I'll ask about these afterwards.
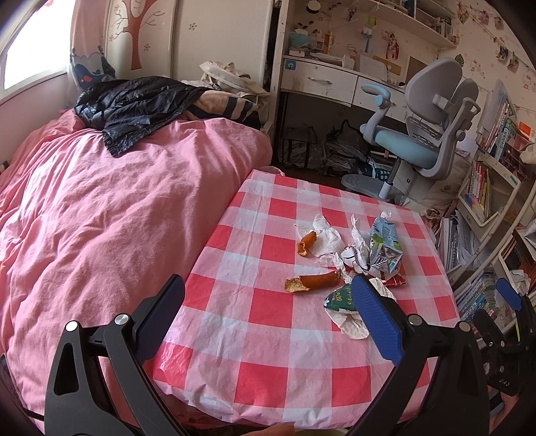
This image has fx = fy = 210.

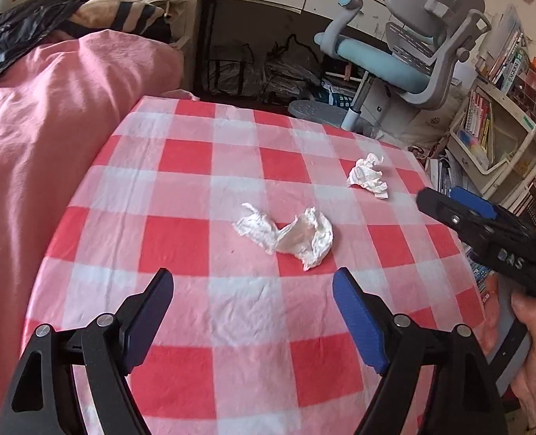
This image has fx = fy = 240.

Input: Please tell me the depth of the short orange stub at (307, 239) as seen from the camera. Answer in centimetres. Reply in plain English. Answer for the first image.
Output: The estimated depth of the short orange stub at (307, 239) from the camera is 34.4 centimetres.
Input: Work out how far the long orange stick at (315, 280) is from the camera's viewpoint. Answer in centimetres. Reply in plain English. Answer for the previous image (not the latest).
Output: The camera is separated from the long orange stick at (315, 280) by 28.2 centimetres.
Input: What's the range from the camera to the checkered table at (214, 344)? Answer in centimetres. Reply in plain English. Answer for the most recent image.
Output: The distance from the camera to the checkered table at (214, 344) is 14.6 centimetres.
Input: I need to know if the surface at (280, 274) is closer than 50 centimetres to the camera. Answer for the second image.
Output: Yes
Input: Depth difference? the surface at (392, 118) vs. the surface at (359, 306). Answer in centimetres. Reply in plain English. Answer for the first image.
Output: The distance from the camera to the surface at (392, 118) minus the distance to the surface at (359, 306) comes out to 84.5 centimetres.
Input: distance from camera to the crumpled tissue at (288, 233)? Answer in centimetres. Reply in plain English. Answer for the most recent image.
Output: The crumpled tissue at (288, 233) is at a depth of 20.1 centimetres.
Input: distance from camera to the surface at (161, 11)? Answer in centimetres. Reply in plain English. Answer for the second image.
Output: The surface at (161, 11) is at a depth of 38.0 centimetres.
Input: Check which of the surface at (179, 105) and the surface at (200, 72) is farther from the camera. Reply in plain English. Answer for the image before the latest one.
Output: When the surface at (179, 105) and the surface at (200, 72) are compared by camera distance, the farther is the surface at (200, 72).
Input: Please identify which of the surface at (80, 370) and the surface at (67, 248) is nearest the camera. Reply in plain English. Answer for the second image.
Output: From the camera's viewpoint, the closer of the surface at (80, 370) and the surface at (67, 248) is the surface at (80, 370).
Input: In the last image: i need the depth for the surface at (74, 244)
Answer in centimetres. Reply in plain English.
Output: The camera is separated from the surface at (74, 244) by 15.0 centimetres.
